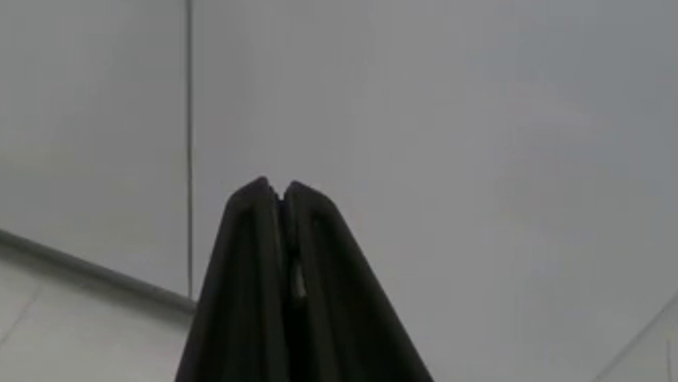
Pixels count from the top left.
Looking at the cabinet doors at (442,37) and the spot at pixel (513,242), the one further back is the spot at pixel (513,242).
Checking the spot at pixel (425,76) against the spot at pixel (86,99), the one with less depth is the spot at pixel (425,76).
The actual distance between the spot at pixel (205,235) and the cabinet doors at (442,37) is close to 33 centimeters.
In camera coordinates, the spot at pixel (505,150) has a depth of 48 centimeters.
The depth of the spot at pixel (509,58) is 43 centimeters.
In this photo, of the spot at pixel (662,111) and the spot at pixel (205,235), the more distant one is the spot at pixel (205,235).
As the crow flies, the spot at pixel (425,76) to the spot at pixel (513,242) is 16 centimeters.
